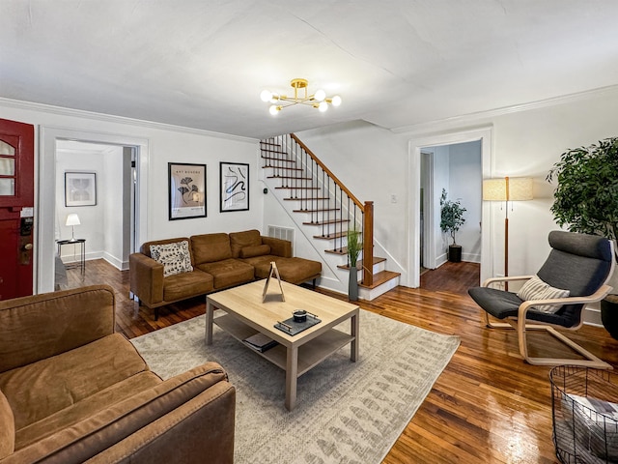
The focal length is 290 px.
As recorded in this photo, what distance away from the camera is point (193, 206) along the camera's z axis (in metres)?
4.54

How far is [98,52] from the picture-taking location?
6.78ft

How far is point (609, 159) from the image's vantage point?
8.85 feet

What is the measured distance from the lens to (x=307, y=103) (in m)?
2.82

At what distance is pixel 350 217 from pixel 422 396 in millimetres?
3411

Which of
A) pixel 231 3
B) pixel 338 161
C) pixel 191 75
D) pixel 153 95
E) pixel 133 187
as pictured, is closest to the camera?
pixel 231 3

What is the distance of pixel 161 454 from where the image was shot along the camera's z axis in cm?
82

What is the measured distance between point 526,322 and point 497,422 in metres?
1.11

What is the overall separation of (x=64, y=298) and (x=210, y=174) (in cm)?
319

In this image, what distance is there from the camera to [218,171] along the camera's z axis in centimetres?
481

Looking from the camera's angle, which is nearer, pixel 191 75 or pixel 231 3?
pixel 231 3

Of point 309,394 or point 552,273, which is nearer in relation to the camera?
point 309,394

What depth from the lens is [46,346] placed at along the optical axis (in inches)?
67.2

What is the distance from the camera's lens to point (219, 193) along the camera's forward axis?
15.9ft

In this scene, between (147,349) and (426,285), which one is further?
(426,285)

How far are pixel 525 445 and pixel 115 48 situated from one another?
3.56 m

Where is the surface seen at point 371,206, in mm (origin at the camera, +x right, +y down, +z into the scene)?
(857, -352, 4035)

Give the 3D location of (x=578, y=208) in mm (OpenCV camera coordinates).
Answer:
(2592, -227, 2816)

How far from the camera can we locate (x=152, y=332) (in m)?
3.04

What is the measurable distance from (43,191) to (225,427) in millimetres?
3676

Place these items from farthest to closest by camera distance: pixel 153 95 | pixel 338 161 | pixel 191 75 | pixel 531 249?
pixel 338 161, pixel 531 249, pixel 153 95, pixel 191 75

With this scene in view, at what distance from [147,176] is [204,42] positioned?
2643mm

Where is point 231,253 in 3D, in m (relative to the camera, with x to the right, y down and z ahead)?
(-1.23, 0.34, 4.63)
